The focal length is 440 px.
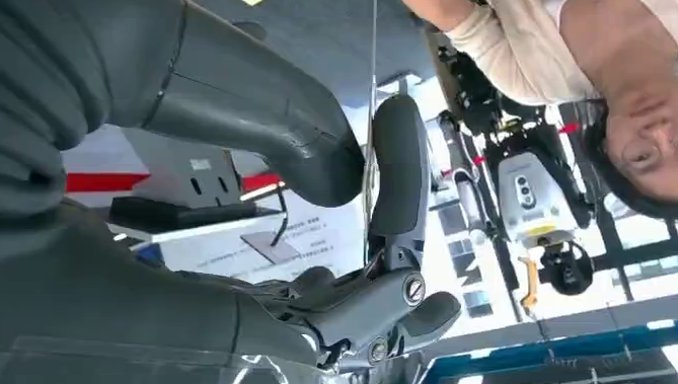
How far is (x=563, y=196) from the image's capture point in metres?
1.600

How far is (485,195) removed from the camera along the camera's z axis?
1.920m

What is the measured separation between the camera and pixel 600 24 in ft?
2.077

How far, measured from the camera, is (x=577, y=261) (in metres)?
1.683

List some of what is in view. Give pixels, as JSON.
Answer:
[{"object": "thin white card", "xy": [372, 95]}]

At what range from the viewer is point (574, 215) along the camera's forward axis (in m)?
1.587

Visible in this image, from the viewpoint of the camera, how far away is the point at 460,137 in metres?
2.008

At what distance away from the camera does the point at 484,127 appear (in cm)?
189.5
